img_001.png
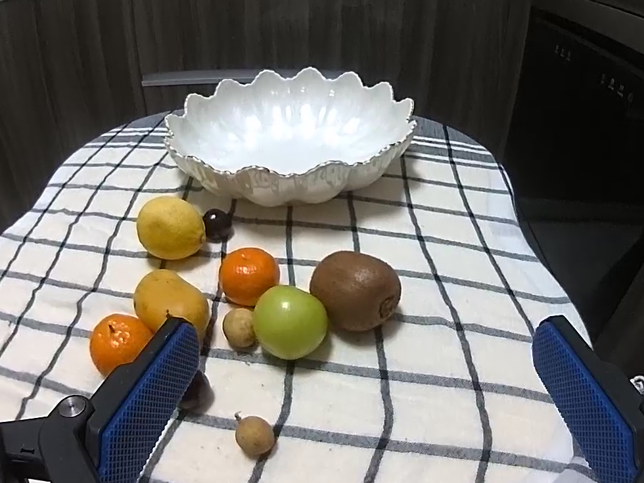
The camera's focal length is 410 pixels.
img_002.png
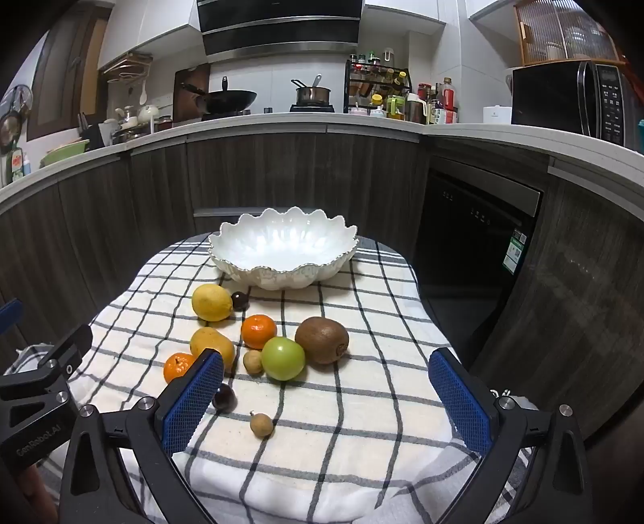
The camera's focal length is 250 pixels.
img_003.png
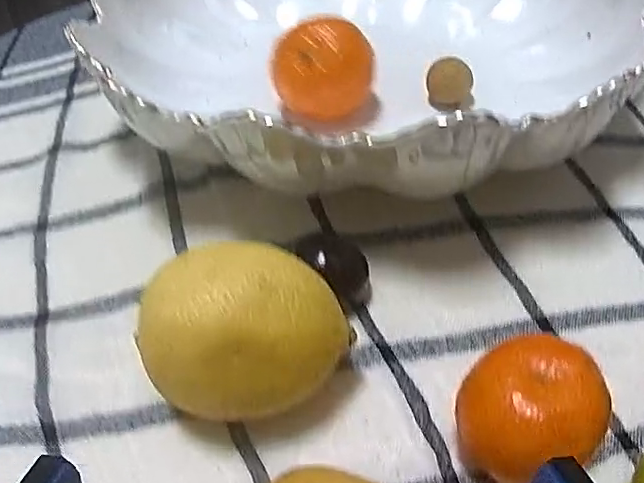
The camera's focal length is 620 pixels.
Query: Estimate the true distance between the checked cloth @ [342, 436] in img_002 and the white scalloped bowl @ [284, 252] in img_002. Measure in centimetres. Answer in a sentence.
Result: The vector from the checked cloth @ [342, 436] in img_002 to the white scalloped bowl @ [284, 252] in img_002 has a length of 40.0 centimetres.
